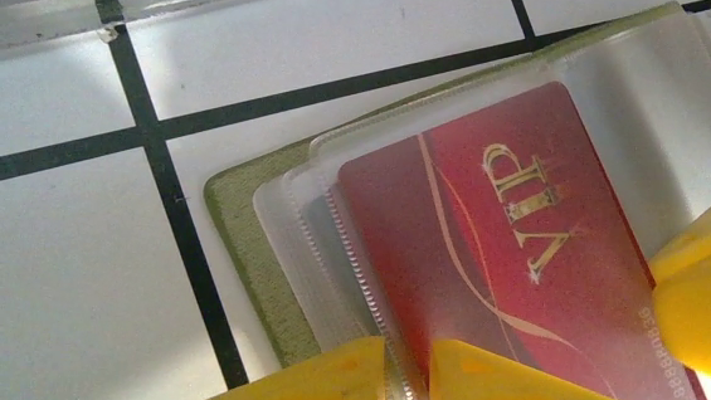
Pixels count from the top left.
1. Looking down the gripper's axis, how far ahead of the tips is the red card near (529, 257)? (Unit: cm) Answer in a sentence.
The approach depth from the fingertips to the red card near (529, 257) is about 1.5 cm.
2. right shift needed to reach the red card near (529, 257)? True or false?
True.
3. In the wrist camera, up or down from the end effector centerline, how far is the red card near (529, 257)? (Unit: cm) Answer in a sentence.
The vertical component of the red card near (529, 257)'s offset from the gripper axis, in the wrist image, is 1.4 cm up.
